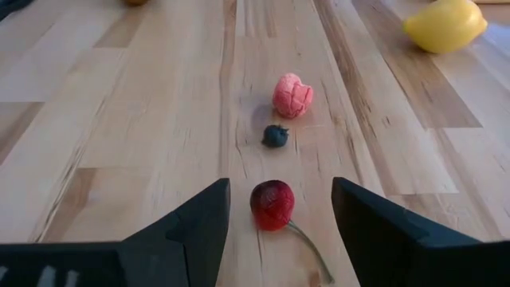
the small dark berry grasp width ... 16mm
the small dark berry depth ... 161mm
